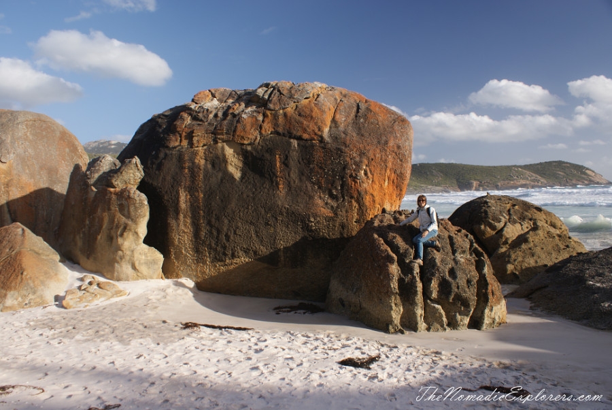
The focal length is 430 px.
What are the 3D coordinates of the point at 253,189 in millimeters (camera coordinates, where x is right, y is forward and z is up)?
(-717, 5988, 211)

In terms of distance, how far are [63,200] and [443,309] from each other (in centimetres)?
604

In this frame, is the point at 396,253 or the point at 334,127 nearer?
the point at 396,253

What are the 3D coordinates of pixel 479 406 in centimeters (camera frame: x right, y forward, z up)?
(116, 292, -135)

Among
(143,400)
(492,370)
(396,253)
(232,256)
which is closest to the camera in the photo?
(143,400)

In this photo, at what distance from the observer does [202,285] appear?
603cm

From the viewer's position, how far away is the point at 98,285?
550 centimetres

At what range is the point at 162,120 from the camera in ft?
22.2

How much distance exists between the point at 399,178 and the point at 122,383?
4347mm

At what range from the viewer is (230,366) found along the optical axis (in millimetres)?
3447

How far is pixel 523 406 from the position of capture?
2.92m

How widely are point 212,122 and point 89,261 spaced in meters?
2.56

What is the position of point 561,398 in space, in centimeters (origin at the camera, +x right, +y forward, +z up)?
(178, 303, -135)

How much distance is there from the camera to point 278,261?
19.2 ft

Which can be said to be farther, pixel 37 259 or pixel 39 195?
pixel 39 195

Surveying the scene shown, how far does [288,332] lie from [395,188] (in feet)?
8.98

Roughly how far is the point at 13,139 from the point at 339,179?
5.13m

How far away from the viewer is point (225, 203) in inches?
236

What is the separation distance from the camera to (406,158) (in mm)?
6160

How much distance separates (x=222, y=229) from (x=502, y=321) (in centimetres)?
366

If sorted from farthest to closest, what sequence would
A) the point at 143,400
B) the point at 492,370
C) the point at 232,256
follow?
the point at 232,256 > the point at 492,370 > the point at 143,400

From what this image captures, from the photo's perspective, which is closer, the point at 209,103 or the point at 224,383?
the point at 224,383

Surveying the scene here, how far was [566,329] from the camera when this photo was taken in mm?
4785
